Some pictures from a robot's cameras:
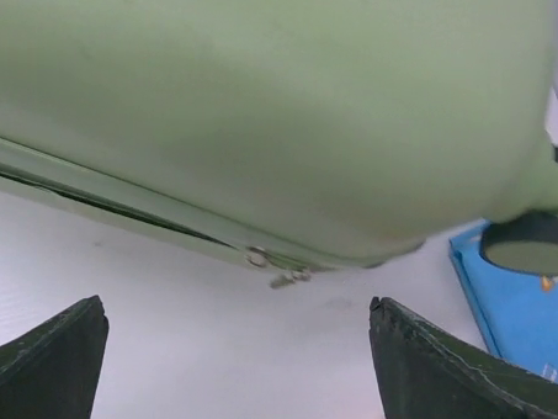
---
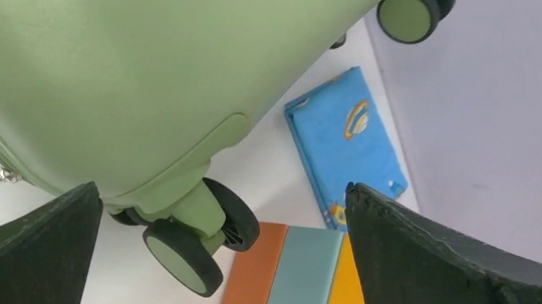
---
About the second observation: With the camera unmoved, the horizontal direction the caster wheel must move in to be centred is right.
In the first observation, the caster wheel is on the right.
